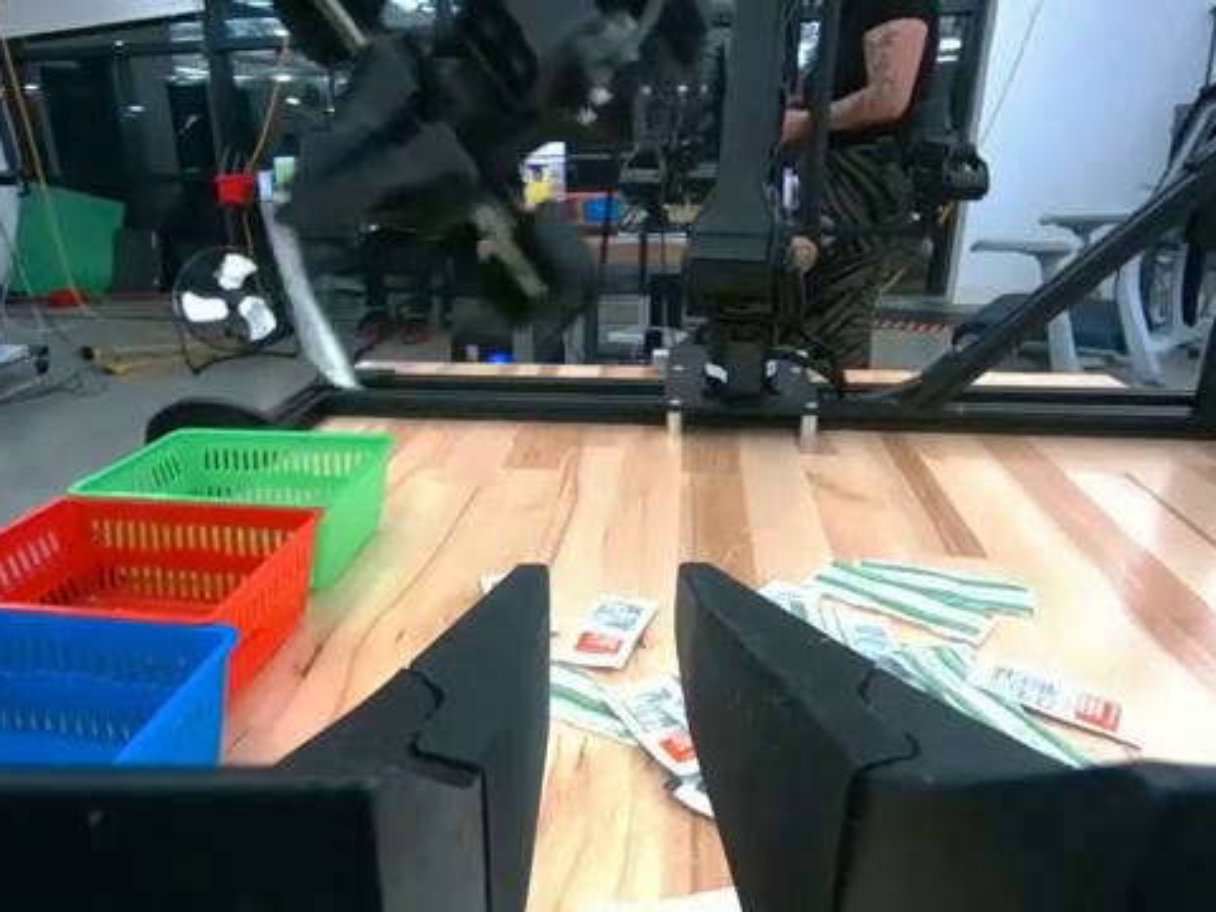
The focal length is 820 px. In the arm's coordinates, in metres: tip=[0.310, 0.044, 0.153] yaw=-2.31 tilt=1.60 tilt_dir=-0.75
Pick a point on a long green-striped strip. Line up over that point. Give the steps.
Long green-striped strip: pixel (961, 624)
Spot straight below the gripper: below the picture
Gap right in the picture ≈ 0.184 m
Gap up in the picture ≈ 0.257 m
Picture right, in the arm's axes = (cos(yaw), sin(yaw)) = (cos(-2.31), sin(-2.31)) = (-0.674, -0.739)
Picture up, in the arm's axes = (-sin(yaw), cos(yaw)) = (0.739, -0.674)
Move = gap right × picture right + gap up × picture up = 0.184 × (-0.674, -0.739) + 0.257 × (0.739, -0.674) = (0.066, -0.309) m
Goal = tip + move = (0.310, 0.044) + (0.066, -0.309) = (0.376, -0.265) m
Length of the move = √(0.066² + (-0.309)²) = 0.316 m
Lined up to begin with (within 0.02 m)? 0.316 ≥ 0.02, so no
